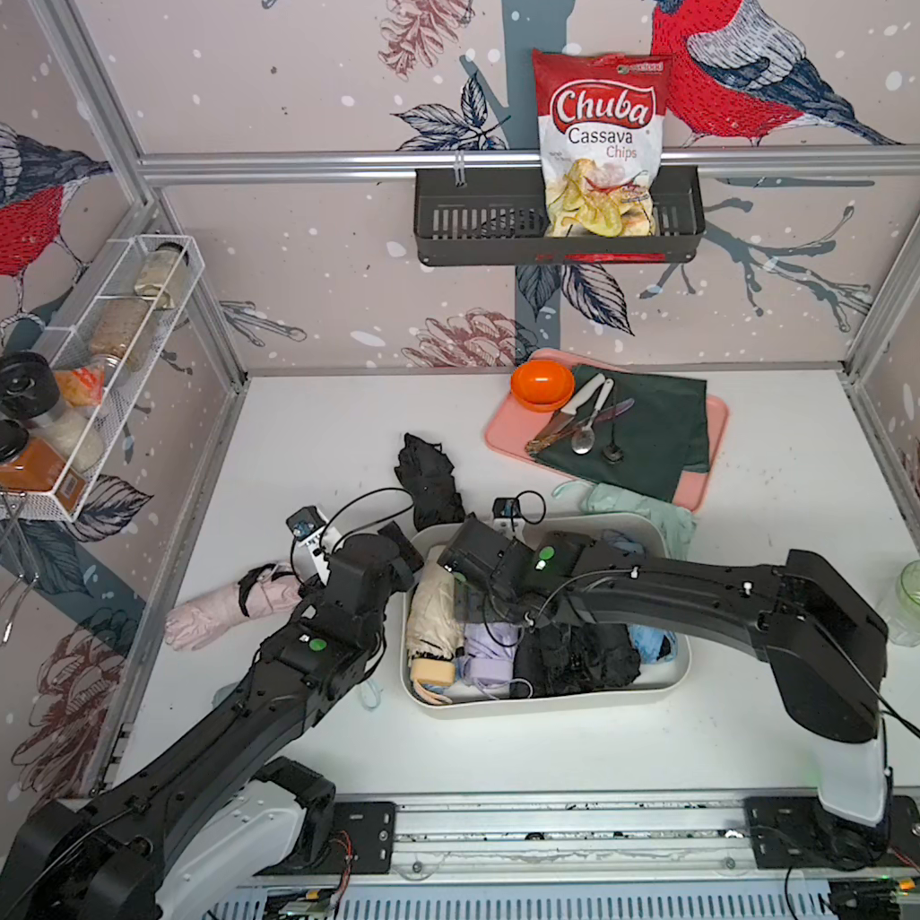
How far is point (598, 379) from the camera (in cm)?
118.9
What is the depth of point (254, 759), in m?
0.518
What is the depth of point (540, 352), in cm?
124.8
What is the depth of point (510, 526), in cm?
78.8
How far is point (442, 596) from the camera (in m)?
0.839
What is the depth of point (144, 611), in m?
0.983
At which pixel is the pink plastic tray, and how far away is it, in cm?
(571, 363), 122.9 cm
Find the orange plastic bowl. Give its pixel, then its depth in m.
(539, 385), 1.166 m
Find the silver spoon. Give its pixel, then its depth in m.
(584, 439), 1.121 m
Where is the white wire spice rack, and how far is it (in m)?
(105, 355), 0.765 m
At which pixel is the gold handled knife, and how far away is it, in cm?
(560, 420), 115.6 cm
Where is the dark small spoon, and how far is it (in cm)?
(614, 455), 108.0 cm
